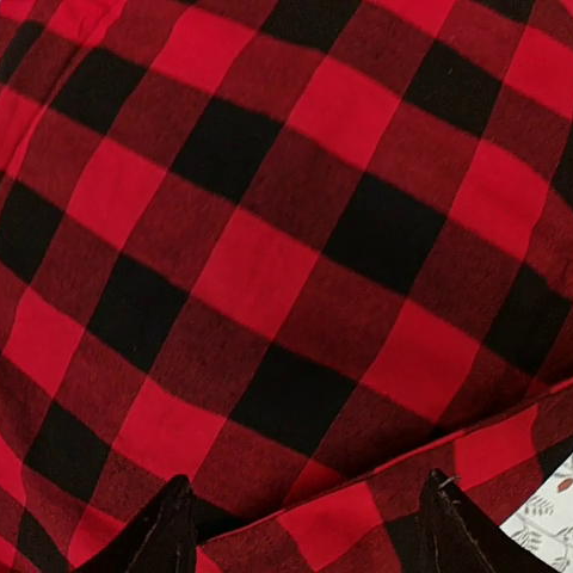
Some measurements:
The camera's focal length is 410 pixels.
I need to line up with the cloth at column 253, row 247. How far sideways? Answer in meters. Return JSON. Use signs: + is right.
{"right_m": -0.020}
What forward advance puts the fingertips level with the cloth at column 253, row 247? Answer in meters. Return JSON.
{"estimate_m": 0.093}
